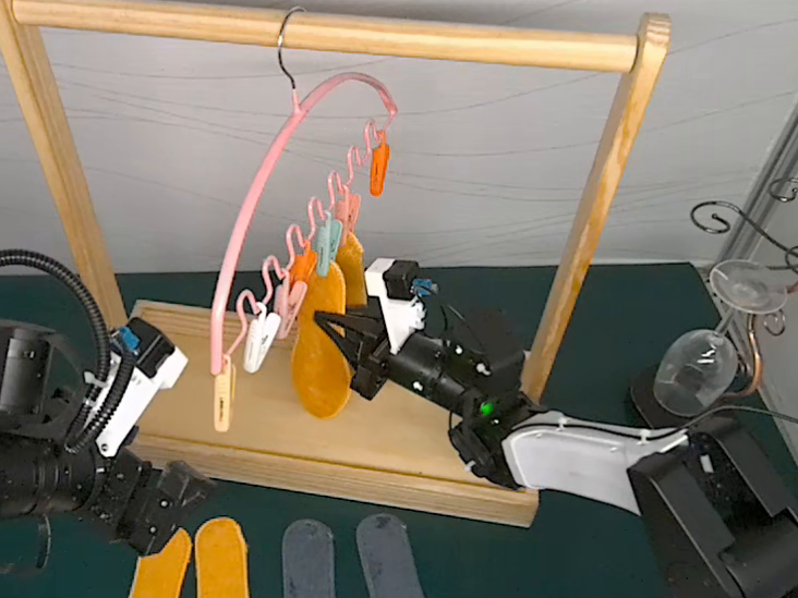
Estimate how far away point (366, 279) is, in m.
0.782
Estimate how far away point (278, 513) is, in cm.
98.4
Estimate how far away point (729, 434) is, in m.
0.571
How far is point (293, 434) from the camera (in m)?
1.031
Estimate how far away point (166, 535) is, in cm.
55.8
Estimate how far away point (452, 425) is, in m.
0.774
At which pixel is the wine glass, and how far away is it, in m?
(698, 369), 0.875 m
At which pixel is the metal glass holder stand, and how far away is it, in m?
(734, 238), 1.202 m
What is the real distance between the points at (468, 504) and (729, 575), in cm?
43.9
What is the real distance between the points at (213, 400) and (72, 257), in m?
0.298
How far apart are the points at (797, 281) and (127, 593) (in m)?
0.796
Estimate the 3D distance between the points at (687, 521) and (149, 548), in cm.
36.7
